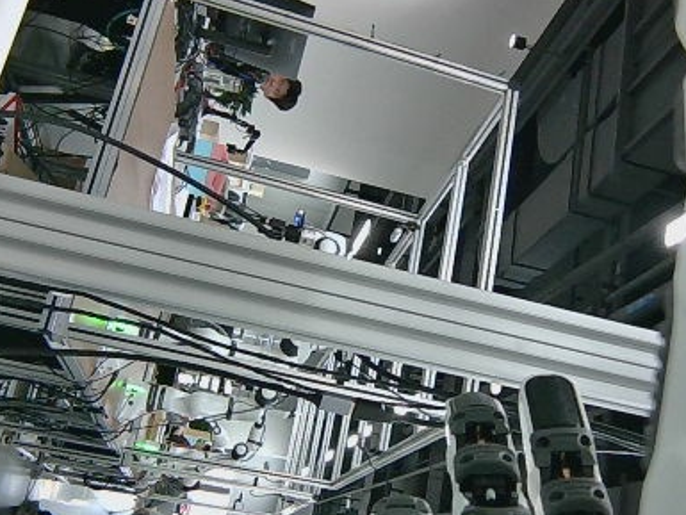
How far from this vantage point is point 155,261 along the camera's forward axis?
551 mm

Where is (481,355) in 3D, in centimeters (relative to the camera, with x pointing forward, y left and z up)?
(57.0, -9.7, -6.8)

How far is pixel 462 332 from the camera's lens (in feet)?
1.875

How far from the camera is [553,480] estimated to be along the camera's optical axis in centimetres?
21.1

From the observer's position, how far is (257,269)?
1.841 feet

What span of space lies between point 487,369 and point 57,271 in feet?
0.953

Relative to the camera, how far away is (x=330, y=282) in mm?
567

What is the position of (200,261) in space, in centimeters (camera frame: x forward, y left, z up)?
(55.7, 9.3, -0.3)

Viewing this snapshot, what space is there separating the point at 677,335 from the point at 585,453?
0.445 ft

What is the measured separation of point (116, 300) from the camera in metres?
0.557

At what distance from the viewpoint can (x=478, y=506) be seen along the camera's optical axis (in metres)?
0.210

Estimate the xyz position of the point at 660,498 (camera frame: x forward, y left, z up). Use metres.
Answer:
(0.088, -0.035, -0.027)

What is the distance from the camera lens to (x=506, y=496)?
21.1 centimetres

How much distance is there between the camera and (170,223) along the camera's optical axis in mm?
561
